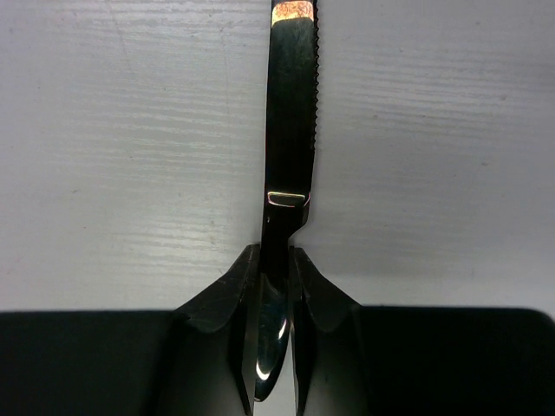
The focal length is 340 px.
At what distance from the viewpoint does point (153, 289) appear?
0.526ft

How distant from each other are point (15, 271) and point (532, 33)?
236 millimetres

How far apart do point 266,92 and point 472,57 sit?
2.99 inches

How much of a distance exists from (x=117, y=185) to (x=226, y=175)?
4.7 centimetres

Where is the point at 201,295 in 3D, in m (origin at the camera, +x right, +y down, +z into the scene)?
(-0.019, 0.024, 0.091)

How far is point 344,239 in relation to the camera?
0.488 feet

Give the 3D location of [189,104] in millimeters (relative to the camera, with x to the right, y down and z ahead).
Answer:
(-33, -39, 131)

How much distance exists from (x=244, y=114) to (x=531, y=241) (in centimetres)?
13.4

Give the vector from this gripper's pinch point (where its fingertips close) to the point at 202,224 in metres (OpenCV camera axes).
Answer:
(-0.031, -0.013, -0.001)

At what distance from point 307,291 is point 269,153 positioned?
2.40 inches

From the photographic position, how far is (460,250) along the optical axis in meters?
0.149

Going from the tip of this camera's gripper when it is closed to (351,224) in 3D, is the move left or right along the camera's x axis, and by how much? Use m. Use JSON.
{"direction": "right", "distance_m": 0.033}

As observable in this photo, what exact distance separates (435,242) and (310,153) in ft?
0.225

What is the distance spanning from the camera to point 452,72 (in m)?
0.125

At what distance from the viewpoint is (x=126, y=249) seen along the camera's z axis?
153 mm

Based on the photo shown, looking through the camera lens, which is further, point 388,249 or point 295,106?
point 388,249

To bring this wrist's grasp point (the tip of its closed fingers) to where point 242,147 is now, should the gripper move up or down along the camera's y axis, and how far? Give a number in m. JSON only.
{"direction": "up", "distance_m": 0.044}

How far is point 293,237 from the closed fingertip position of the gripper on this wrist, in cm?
1.1

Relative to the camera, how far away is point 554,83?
0.125m

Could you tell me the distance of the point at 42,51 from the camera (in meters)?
0.126

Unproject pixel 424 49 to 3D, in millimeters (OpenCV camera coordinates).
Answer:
(54, -57, 122)

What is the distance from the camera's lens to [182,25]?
122 mm

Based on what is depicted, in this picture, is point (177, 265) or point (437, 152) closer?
point (437, 152)

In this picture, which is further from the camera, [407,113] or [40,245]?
[40,245]

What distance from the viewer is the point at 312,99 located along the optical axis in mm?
125
